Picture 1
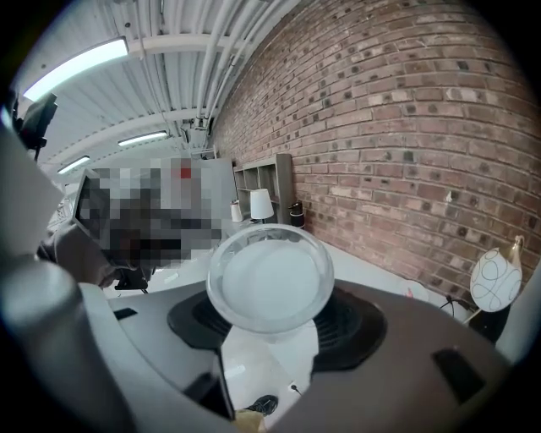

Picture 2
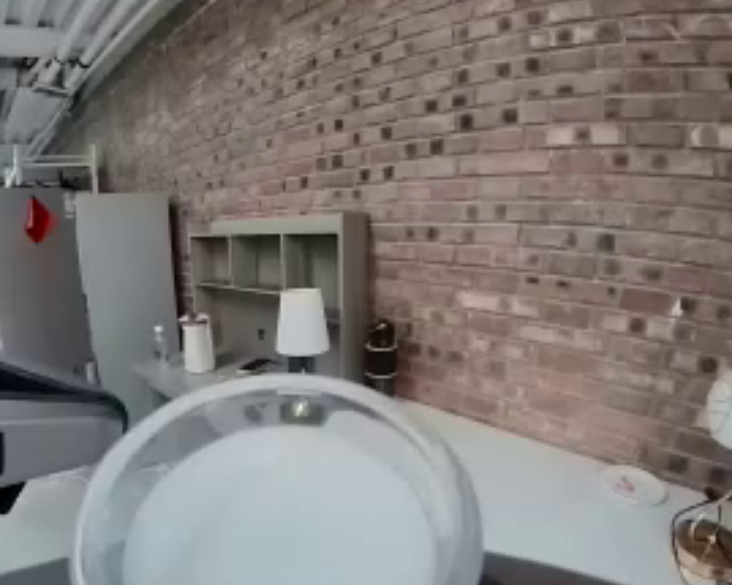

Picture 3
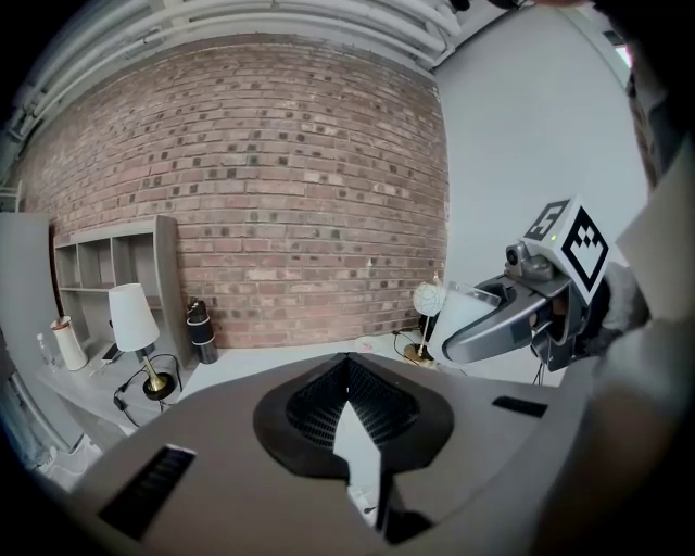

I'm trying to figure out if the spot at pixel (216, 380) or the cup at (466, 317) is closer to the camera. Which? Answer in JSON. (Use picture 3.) {"estimate": "cup at (466, 317)"}
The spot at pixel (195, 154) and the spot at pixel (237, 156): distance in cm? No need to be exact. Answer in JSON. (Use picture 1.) {"estimate_cm": 129}
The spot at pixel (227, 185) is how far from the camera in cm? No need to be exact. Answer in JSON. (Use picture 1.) {"estimate_cm": 178}
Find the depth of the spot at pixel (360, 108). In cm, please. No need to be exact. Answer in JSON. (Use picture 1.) {"estimate_cm": 38}
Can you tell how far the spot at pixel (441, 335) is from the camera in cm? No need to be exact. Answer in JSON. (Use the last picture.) {"estimate_cm": 14}
